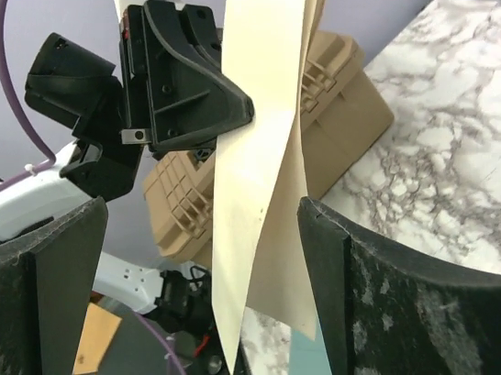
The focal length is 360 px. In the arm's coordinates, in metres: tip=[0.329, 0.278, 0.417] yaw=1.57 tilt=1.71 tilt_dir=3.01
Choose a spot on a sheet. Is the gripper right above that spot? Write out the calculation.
Sheet: pixel (260, 177)
Going straight down, the gripper lands at: (258, 245)
Error right in the picture ≈ 0.017 m
Error up in the picture ≈ 0.022 m
Picture right, in the arm's axes = (cos(yaw), sin(yaw)) = (cos(1.57), sin(1.57)) = (0.001, 1.000)
Picture up, in the arm's axes = (-sin(yaw), cos(yaw)) = (-1.000, 0.001)
Move = error right · picture right + error up · picture up = 0.017 · (0.001, 1.000) + 0.022 · (-1.000, 0.001) = (-0.022, 0.017) m
Goal = tip + move = (0.329, 0.278) + (-0.022, 0.017) = (0.307, 0.295) m
Distance to move = √((-0.022)² + 0.017²) = 0.028 m
Lined up (within 0.02 m)? 0.028 ≥ 0.02, so no
